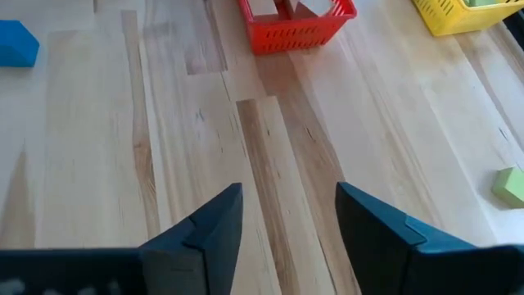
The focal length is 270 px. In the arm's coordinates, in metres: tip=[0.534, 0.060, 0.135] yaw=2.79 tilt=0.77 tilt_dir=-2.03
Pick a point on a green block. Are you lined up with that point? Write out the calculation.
Green block: at (508, 187)
Spot straight below the gripper: (263, 230)
Error right in the picture ≈ 0.251 m
Error up in the picture ≈ 0.043 m
Picture right, in the arm's axes = (cos(yaw), sin(yaw)) = (cos(2.79), sin(2.79)) = (-0.939, 0.344)
Picture up, in the arm's axes = (-sin(yaw), cos(yaw)) = (-0.344, -0.939)
Move = error right × picture right + error up × picture up = 0.251 × (-0.939, 0.344) + 0.043 × (-0.344, -0.939) = (-0.250, 0.046) m
New position = tip + move = (0.534, 0.060) + (-0.250, 0.046) = (0.284, 0.106) m
Length of the move = √((-0.250)² + 0.046²) = 0.254 m
Lined up (within 0.02 m)? 0.254 ≥ 0.02, so no
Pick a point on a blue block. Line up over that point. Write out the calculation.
Blue block: at (19, 43)
Spot straight below the gripper: (263, 230)
Error right in the picture ≈ -0.231 m
Error up in the picture ≈ 0.159 m
Picture right, in the arm's axes = (cos(yaw), sin(yaw)) = (cos(2.79), sin(2.79)) = (-0.939, 0.344)
Picture up, in the arm's axes = (-sin(yaw), cos(yaw)) = (-0.344, -0.939)
Move = error right × picture right + error up × picture up = -0.231 × (-0.939, 0.344) + 0.159 × (-0.344, -0.939) = (0.162, -0.229) m
New position = tip + move = (0.534, 0.060) + (0.162, -0.229) = (0.696, -0.169) m
Length of the move = √(0.162² + (-0.229)²) = 0.281 m
Lined up before moving (within 0.02 m)? 0.281 ≥ 0.02, so no
